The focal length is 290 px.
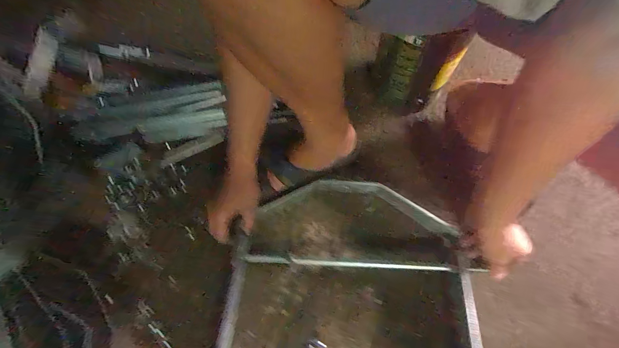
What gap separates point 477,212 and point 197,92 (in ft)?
1.900

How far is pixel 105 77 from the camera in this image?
1.466 feet

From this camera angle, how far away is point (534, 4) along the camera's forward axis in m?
0.249

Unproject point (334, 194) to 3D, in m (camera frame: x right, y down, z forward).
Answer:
(0.048, 0.039, 0.567)

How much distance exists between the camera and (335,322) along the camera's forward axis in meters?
0.497

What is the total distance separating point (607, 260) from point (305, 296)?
0.553 meters

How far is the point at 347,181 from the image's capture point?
1.875 ft

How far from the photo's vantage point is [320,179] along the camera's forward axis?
1.857 ft

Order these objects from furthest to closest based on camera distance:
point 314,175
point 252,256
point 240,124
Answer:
point 314,175
point 252,256
point 240,124

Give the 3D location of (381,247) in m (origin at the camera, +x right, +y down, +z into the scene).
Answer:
(0.133, 0.135, 0.543)

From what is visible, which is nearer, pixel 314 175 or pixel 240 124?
pixel 240 124

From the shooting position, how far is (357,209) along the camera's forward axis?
56.4cm

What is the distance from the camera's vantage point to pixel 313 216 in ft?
1.809

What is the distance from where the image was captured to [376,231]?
1.814 feet

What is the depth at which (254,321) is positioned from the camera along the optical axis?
1.559 ft

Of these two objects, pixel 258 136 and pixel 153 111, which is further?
pixel 153 111

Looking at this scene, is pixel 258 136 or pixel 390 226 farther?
pixel 390 226

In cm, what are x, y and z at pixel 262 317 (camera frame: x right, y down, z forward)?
(-7.7, 23.4, 48.1)

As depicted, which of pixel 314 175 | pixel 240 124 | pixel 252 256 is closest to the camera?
pixel 240 124

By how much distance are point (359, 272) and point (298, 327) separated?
14.1 cm

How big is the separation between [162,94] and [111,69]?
3.83 inches

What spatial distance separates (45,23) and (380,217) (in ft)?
1.826

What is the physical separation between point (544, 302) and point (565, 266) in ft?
0.259
